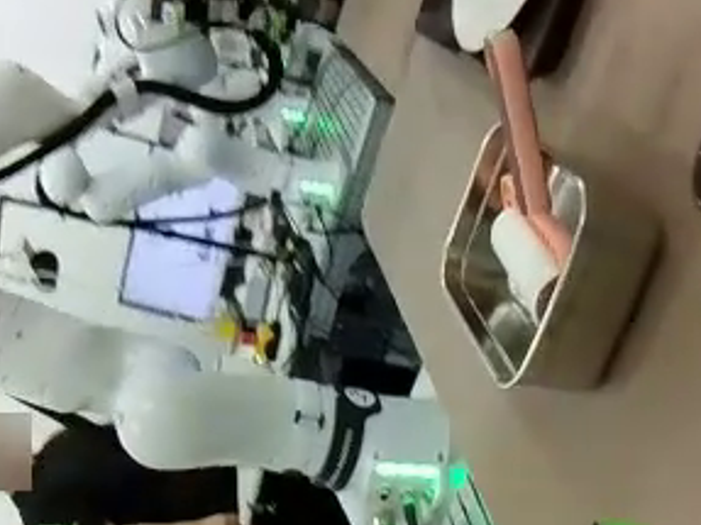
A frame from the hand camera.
The camera sees point (606,103) at a depth of 55.9 cm.
Point (230,394) lies at roughly 96.9 cm from the camera.
Point (677,257) has a depth from the camera of 44.3 cm.
As the crow flies, point (636,91) to point (448,401) is 30.3 cm.
A straight line from point (230,394) to point (506,343) would be 49.6 cm long.
The estimated depth of point (147,245) from the camera is 313.8 cm.
The depth of point (448,401) exceeds that of point (506,343) by 16.5 cm.
The z-distance from the camera to point (636,91) is 52.3 cm.
